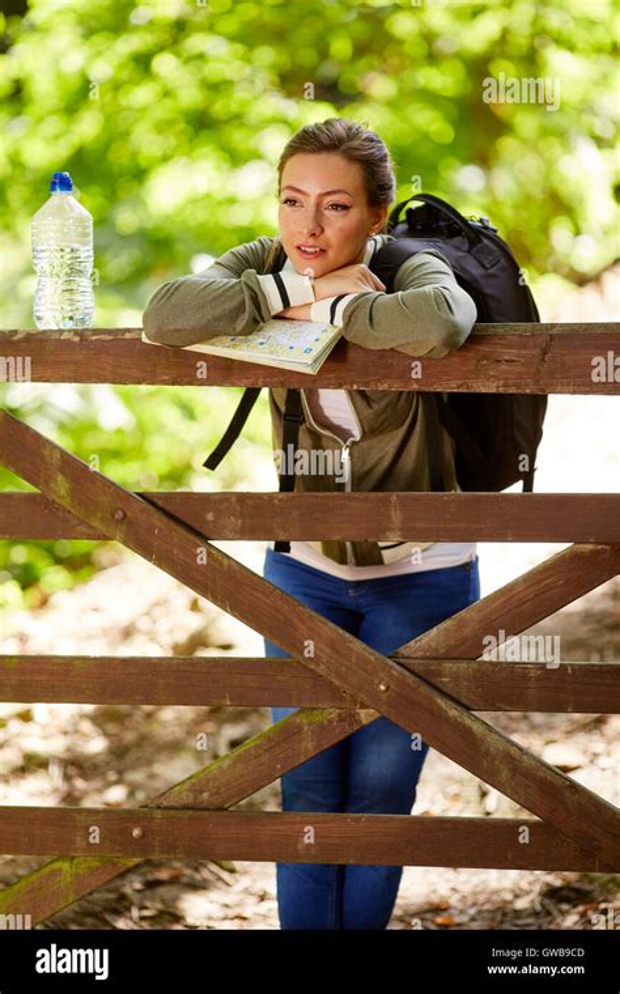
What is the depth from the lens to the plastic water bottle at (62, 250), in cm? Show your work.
Edge pixels: (62, 172), (62, 329)
True span parallel to the image plane ~ 36.8 cm
Span in the image = 329 - 172 = 157 px
Focal length ~ 2440 px
Depth = focal length * true span / span in the image = 2440 * 36.8 / 157 = 571.9 cm
